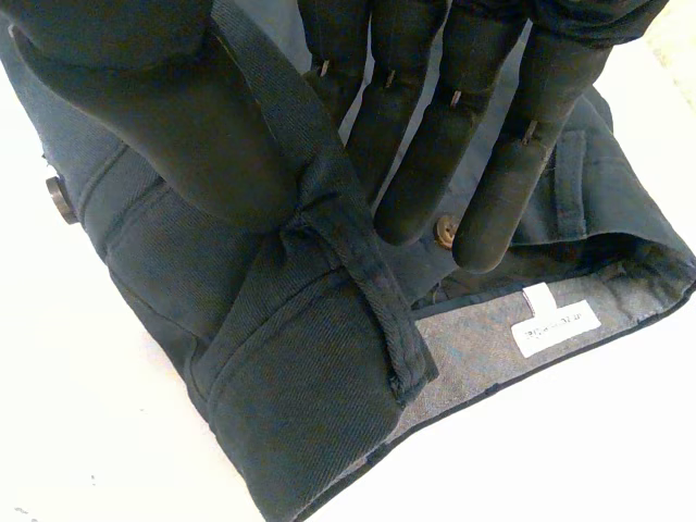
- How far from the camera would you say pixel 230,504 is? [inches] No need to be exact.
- Estimated at 10 in.
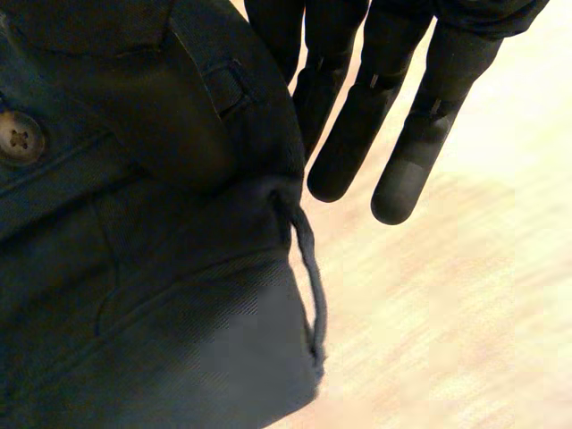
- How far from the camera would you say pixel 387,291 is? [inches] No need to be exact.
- Estimated at 21 in.
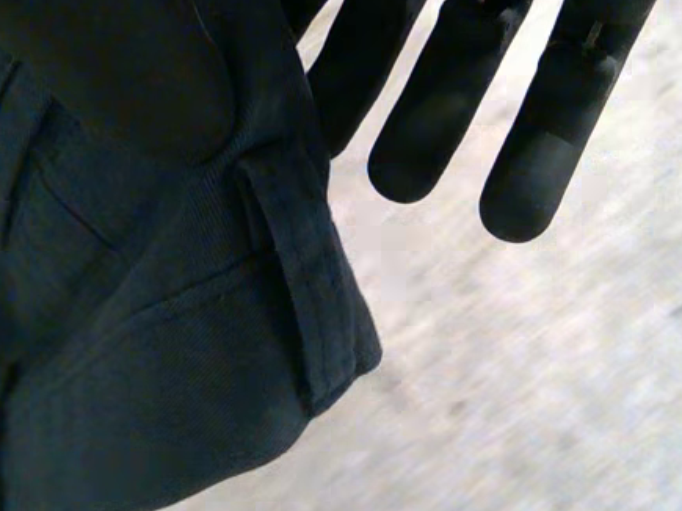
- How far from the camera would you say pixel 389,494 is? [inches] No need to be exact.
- Estimated at 21 in.
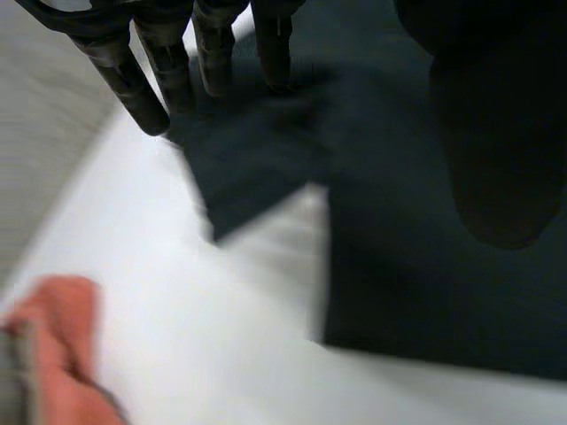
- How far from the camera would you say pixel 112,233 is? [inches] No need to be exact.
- Estimated at 18 in.
